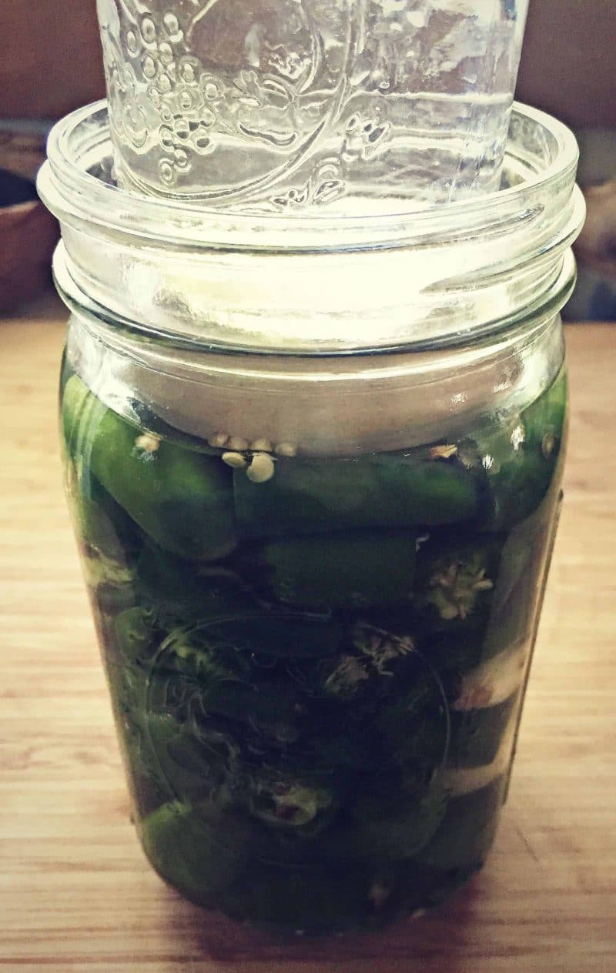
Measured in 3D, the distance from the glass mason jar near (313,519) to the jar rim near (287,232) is 5cm.
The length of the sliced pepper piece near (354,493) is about 4cm.
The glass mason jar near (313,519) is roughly 9cm across.
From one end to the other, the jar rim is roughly 9cm.
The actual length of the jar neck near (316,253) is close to 9cm.
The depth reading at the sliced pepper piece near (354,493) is 25cm.
